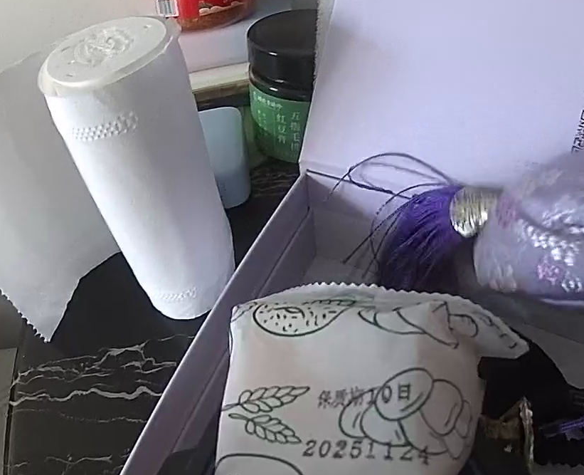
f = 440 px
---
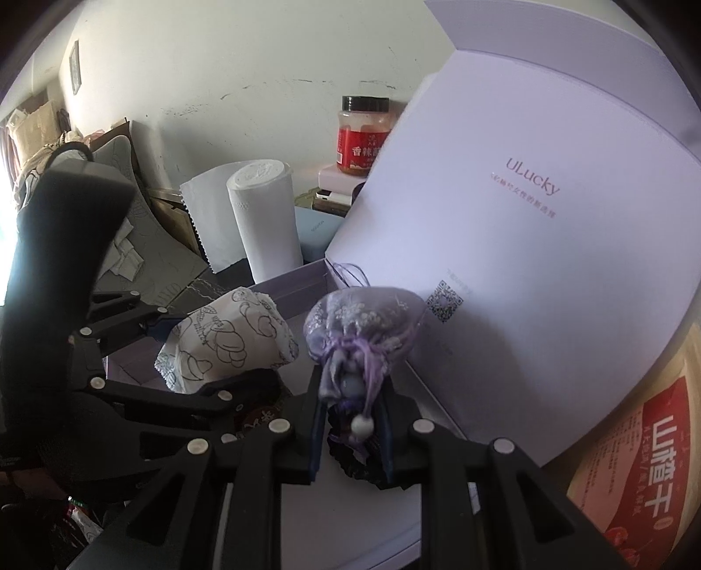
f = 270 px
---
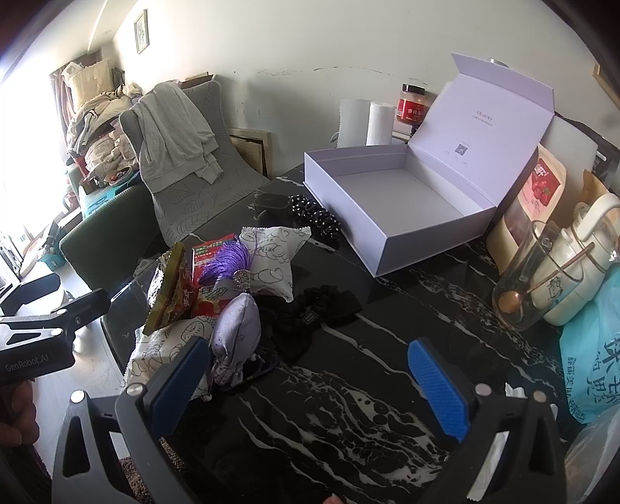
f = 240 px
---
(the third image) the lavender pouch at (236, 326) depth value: 16.2 cm
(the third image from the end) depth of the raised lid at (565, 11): 12.4 cm
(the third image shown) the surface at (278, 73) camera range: 65.1 cm
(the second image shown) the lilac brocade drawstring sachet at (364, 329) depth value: 10.0 cm
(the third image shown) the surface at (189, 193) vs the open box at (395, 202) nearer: the open box at (395, 202)
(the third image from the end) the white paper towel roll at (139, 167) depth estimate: 14.3 cm
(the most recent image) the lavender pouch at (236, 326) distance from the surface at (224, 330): 1.2 cm
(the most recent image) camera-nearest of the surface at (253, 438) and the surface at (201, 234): the surface at (253, 438)
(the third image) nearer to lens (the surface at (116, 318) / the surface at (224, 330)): the surface at (224, 330)
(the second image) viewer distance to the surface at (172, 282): 67.3 cm
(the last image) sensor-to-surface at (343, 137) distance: 45.9 cm
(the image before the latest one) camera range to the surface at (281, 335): 14.7 cm
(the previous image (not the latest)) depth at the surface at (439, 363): 15.2 cm
